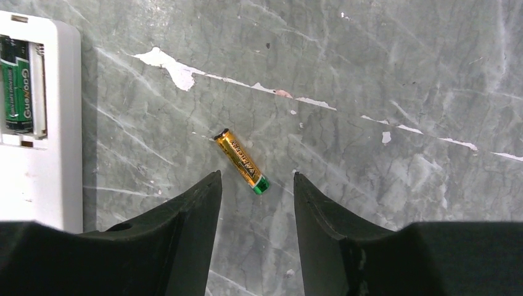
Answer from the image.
Q1. Should the end effector go left or right so it's aligned with the remote control seen at (61, 123)?
A1. left

Q2. Are my finger tips less than 0.029 metres off from the gold battery seen at (242, 162)?
A2. yep

Q3. Along the line the hand is pointing, how far ahead of the fingertips does the remote control seen at (61, 123) lie, in m? Round it.
A3. approx. 0.01 metres

